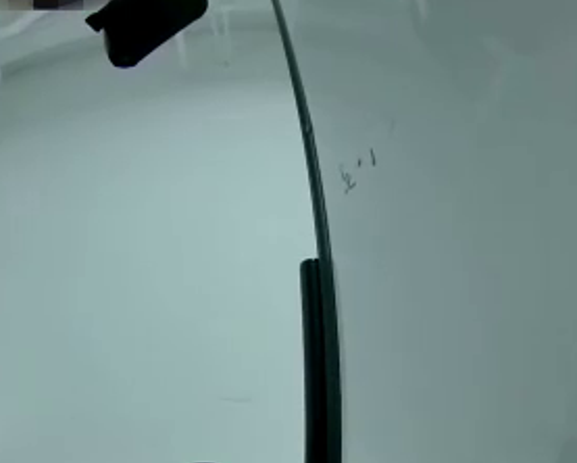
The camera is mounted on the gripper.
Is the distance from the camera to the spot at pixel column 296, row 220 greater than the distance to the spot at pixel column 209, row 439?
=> Yes.
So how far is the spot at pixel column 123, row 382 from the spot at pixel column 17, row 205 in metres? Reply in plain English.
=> ~1.32m
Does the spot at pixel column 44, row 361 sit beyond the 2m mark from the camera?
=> No.
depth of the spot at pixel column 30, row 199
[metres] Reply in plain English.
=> That's 1.56m.
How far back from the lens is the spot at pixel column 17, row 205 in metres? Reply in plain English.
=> About 1.53m.
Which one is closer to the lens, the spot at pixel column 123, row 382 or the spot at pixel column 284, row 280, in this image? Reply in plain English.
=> The spot at pixel column 123, row 382, it seems.
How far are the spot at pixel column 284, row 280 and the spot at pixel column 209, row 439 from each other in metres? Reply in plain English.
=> About 0.81m apart.
